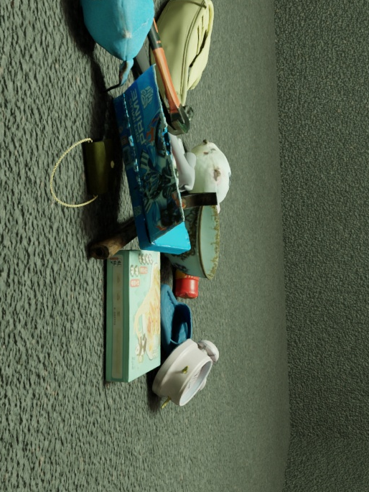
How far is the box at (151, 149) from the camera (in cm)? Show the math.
Edges: (135, 79), (169, 254)
Actual size ≈ 25.8 cm
Size in pixels = √((169 − 135)² + (254 − 79)²) = 178 px
Focal length ≈ 660 px
Distance = focal length × actual size ÷ size in pixels = 660 × 25.8 ÷ 178 = 95.7 cm
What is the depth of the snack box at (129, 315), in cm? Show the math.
Edges: (132, 249), (132, 381)
Actual size ≈ 20.4 cm
Size in pixels = 381 − 249 = 132 px
Distance = focal length × actual size ÷ size in pixels = 660 × 20.4 ÷ 132 = 102.0 cm
